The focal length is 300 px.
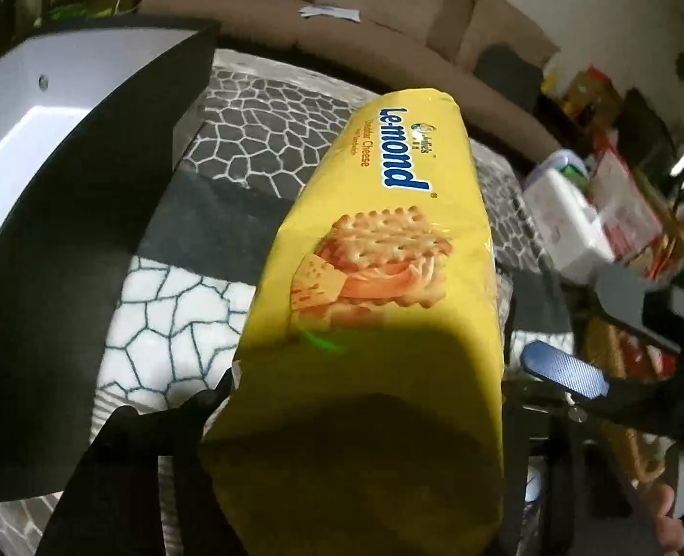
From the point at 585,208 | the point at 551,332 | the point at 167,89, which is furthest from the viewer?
the point at 585,208

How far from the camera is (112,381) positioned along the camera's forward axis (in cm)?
13.4

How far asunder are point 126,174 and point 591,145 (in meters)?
1.723

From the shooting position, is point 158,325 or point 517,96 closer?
point 158,325

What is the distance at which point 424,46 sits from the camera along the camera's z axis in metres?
1.021

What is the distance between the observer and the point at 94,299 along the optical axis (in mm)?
124

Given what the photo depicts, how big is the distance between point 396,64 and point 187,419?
1021 mm

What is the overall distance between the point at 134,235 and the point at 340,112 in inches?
12.65

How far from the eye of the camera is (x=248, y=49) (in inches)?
28.03

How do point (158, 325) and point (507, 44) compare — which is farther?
point (507, 44)

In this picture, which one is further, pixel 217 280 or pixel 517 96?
pixel 517 96

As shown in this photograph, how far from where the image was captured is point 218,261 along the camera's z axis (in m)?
0.203

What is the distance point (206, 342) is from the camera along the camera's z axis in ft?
0.567

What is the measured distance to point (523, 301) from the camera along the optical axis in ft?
1.036

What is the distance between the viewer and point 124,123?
10.7 centimetres

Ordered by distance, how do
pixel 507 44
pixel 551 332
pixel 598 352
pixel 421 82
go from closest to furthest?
pixel 598 352 → pixel 551 332 → pixel 421 82 → pixel 507 44

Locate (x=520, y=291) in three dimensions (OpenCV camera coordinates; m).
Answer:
(0.220, 0.019, 0.323)

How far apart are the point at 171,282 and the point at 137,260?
0.033m

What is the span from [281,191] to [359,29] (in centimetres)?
89.4

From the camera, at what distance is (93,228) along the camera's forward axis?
0.361 ft

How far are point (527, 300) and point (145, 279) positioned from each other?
393 mm

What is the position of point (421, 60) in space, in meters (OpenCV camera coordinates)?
(0.276, -0.757, 0.818)

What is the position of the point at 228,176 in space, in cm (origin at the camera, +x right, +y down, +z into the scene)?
(-10.3, -9.1, 24.5)
